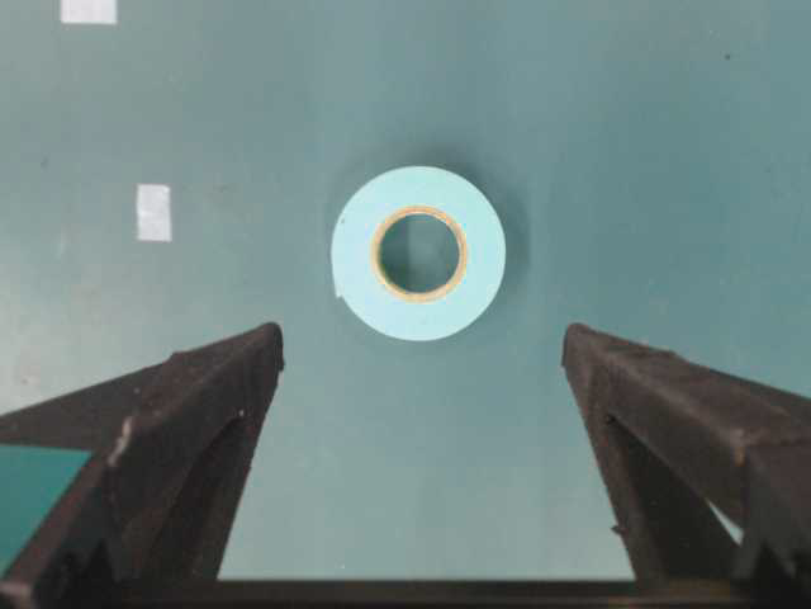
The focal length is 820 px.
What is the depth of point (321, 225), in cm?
26.4
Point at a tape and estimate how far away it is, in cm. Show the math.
Location: (407, 190)
Opposite edges: (418, 166), (418, 340)
Size in the image = 340 - 166 = 174 px
Actual size ≈ 5.3 cm
Depth = focal length · actual size / size in the image = 820 · 5.3 / 174 = 25.0 cm
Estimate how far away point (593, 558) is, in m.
0.269
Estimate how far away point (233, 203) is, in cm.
26.6
